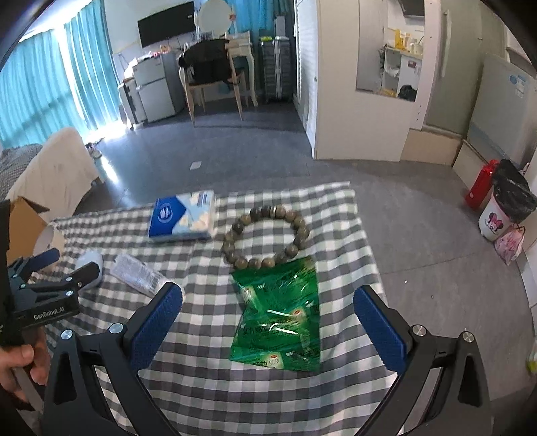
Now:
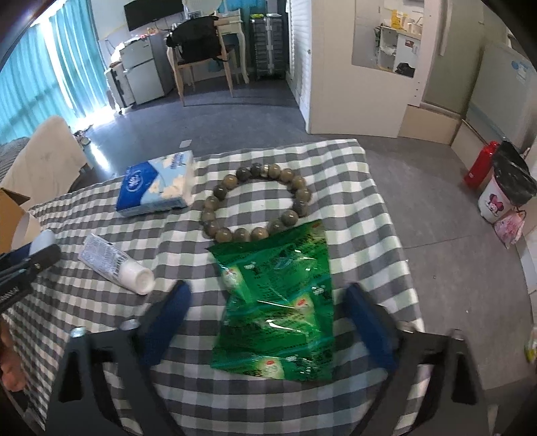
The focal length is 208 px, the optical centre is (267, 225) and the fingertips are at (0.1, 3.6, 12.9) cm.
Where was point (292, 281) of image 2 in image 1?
[291, 297]
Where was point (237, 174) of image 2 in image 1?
[251, 214]
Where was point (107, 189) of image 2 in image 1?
[136, 215]
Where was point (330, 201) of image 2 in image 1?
[323, 238]
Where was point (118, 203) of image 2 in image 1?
[151, 230]
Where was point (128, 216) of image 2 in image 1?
[158, 241]
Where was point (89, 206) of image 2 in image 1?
[118, 228]
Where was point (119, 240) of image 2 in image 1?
[150, 261]
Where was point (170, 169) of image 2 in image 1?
[197, 206]
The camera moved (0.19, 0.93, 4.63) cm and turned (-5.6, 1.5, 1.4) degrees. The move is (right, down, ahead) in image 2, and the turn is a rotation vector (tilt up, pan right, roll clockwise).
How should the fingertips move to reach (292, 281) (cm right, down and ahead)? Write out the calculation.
Match in image 1: (291, 297)
Lens distortion: small
Corrected for the turn = (291, 297) rotated by (5.6, -1.5, -1.4) degrees = (286, 274)
Shift in y = 274 - 281 = -7 px, too small to triangulate
Depth ≈ 10.4 cm
Right of the camera = (x - centre x) · depth / focal length = (292 - 267) · 10.4 / 208 = 1.2 cm
Down from the camera = (y - centre y) · depth / focal length = (281 - 225) · 10.4 / 208 = 2.8 cm
From the fingertips = (right, down, depth) - fingertips = (1.2, 2.8, 10.4) - (0.1, 3.6, 12.9) = (1.1, -0.8, -2.5) cm
Between the fingers? maybe
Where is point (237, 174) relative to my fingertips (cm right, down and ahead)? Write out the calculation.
Match in image 1: (251, 214)
Lens distortion: small
Corrected for the turn = (251, 214) rotated by (5.6, -1.5, -1.4) degrees = (245, 194)
Shift in y = 194 - 174 = 20 px
Pixels from centre = 194 - 225 = -31 px
Depth = (focal length · move down - pixels from centre · move ahead) / shift = (208 · 0.93 - (-31) · 4.63) / 20 = (193.44 - (-143.53)) / 20 = 336.97 / 20 = 16.8 cm
Right of the camera = (x - centre x) · depth / focal length = (237 - 267) · 16.8 / 208 = -2.4 cm
Down from the camera = (y - centre y) · depth / focal length = (174 - 225) · 16.8 / 208 = -4.1 cm
From the fingertips = (right, down, depth) - fingertips = (-2.4, -4.1, 16.8) - (0.1, 3.6, 12.9) = (-2.5, -7.7, 3.9) cm
Between the fingers? no
